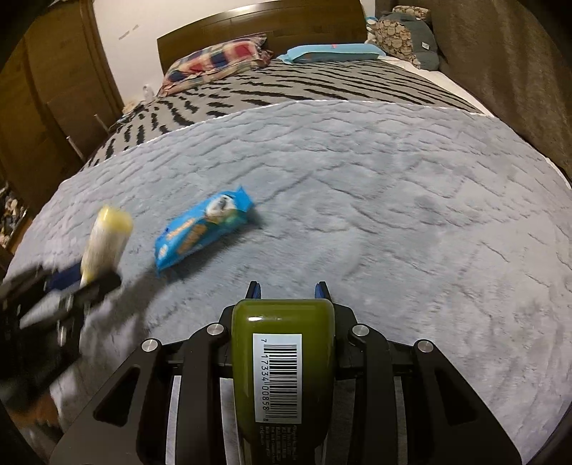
> Could you check if the zebra-striped cover located at [286, 89] is closer to the camera than 0.2 m? (Y/N)
N
> What's the distance from my viewpoint to the checked pillow located at [222, 61]? [m] Digits only.
0.873
> Please verify whether the lens is less than 0.7 m from the point at [100, 191]. (Y/N)
Y
